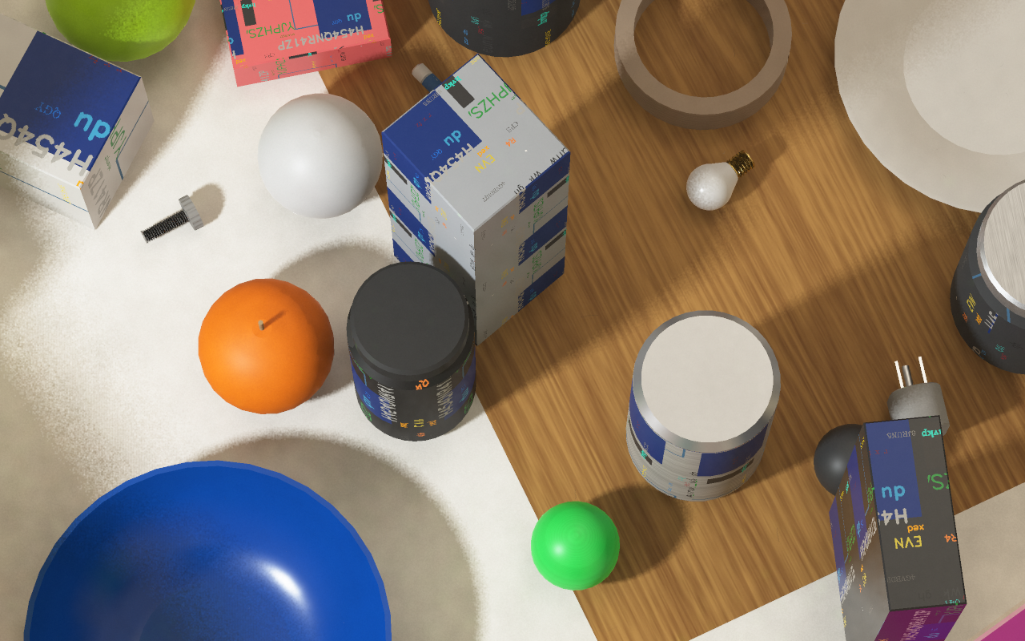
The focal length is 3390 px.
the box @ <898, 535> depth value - 1.59 m
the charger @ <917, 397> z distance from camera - 1.76 m
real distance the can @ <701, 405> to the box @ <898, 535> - 0.14 m
